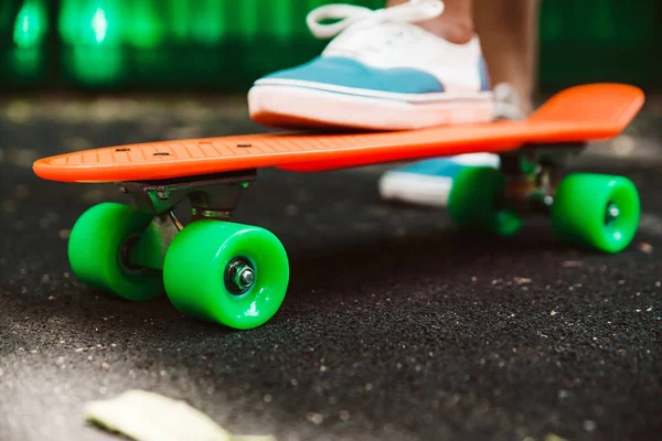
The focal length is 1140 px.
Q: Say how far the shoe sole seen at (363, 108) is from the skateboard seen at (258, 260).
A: 14.7 centimetres
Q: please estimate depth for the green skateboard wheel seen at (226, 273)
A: 66.9 centimetres
